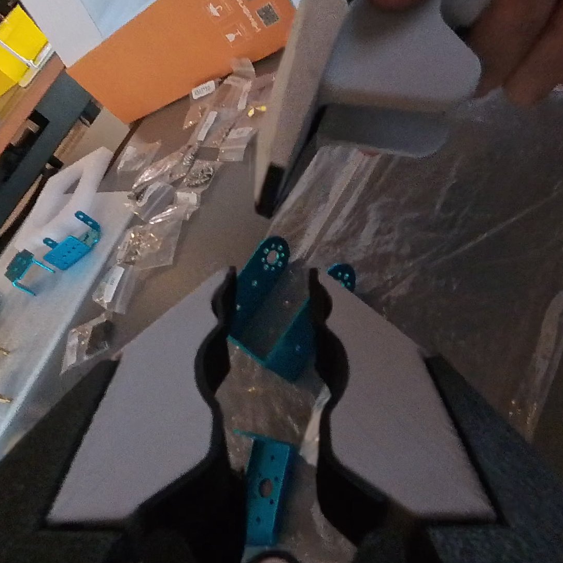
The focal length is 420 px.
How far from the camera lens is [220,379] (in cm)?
10.8

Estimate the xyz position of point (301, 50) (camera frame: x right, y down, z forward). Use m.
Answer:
(0.006, -0.068, 0.132)

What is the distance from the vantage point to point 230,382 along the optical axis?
9.05 inches

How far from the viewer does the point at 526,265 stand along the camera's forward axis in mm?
173

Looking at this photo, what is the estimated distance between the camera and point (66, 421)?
76 mm

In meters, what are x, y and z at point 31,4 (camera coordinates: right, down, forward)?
(-0.248, -0.269, 0.438)

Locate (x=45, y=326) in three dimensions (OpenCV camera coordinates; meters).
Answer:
(-0.222, 0.046, 0.388)

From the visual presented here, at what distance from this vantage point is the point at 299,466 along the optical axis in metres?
0.18

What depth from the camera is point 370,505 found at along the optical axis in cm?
6.5

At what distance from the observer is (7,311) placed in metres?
0.46

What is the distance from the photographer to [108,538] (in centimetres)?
5.7

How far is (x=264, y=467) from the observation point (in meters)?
0.19
